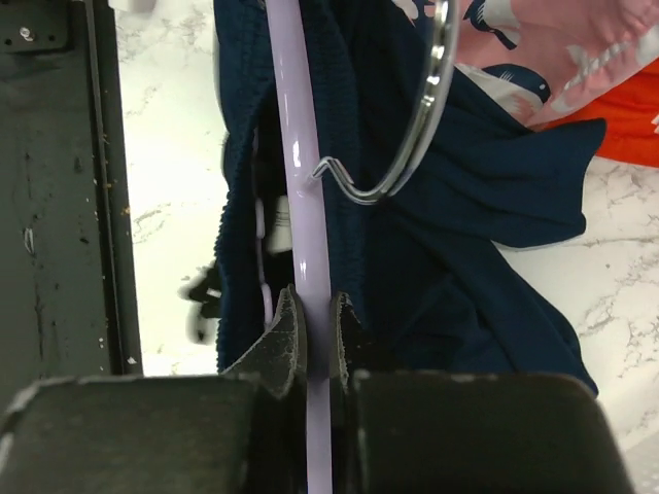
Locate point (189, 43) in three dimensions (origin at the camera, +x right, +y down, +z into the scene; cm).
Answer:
(-13.5, -20.0, 39.2)

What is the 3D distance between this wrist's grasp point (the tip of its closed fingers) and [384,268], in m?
0.215

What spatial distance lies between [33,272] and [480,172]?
1.357 ft

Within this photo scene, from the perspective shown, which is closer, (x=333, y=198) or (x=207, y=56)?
(x=333, y=198)

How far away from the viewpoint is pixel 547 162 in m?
0.336

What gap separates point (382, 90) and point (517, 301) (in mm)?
220

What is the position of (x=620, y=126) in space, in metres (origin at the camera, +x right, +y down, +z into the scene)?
(0.281, -0.117, 0.382)

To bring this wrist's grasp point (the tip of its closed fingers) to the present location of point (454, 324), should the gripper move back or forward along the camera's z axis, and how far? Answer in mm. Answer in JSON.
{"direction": "forward", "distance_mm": 181}

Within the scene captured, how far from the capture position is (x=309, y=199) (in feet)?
0.452

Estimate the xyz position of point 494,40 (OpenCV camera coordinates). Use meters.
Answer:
(0.140, -0.174, 0.334)

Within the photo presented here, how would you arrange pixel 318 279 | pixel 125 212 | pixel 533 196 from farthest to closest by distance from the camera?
pixel 125 212, pixel 533 196, pixel 318 279

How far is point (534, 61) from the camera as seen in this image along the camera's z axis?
1.064 feet

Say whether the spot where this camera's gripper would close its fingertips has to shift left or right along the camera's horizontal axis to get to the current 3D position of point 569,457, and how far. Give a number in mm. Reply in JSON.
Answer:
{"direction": "right", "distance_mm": 21}

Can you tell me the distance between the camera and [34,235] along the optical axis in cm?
37.1

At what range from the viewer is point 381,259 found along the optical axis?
0.358m

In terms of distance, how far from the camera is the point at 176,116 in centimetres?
38.6

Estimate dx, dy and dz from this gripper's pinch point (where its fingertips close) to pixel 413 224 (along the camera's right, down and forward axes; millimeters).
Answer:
(78, -41, 209)

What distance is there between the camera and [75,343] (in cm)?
36.6

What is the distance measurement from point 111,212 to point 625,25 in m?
0.425

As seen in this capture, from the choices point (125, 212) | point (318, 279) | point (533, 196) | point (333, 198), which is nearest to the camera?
point (318, 279)

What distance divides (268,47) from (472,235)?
24.9 cm

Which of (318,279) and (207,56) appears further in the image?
(207,56)

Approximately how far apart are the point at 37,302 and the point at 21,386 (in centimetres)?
7.7

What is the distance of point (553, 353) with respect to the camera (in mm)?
356

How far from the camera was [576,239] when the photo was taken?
0.386m

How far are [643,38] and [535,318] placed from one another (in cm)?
22.6

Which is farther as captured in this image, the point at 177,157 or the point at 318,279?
the point at 177,157
